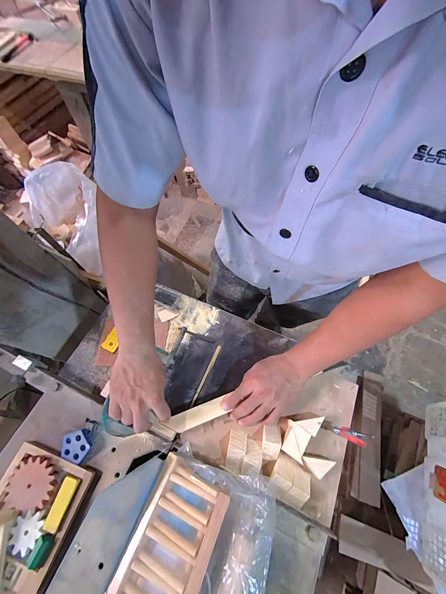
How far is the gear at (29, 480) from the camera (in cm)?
43.1
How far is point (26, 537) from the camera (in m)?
0.40
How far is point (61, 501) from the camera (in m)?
0.41
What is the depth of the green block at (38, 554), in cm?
39.1
